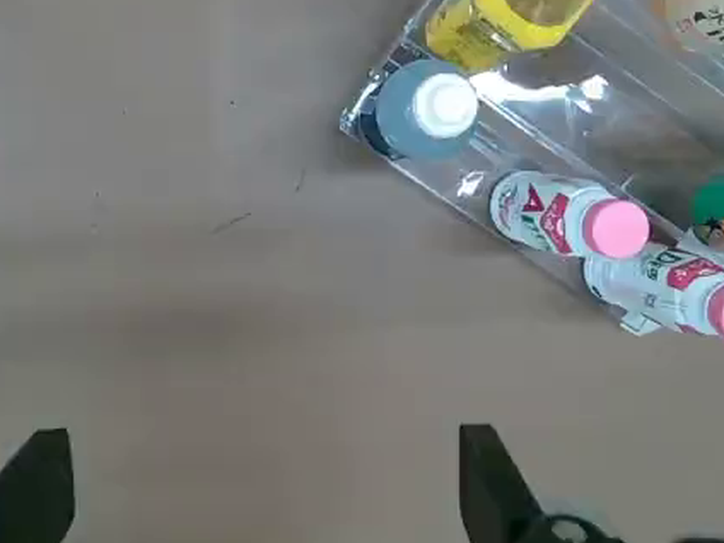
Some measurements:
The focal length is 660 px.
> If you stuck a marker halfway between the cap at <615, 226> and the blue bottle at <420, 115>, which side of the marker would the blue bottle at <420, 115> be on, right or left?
Left
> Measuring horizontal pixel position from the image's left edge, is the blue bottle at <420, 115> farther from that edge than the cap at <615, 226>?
No
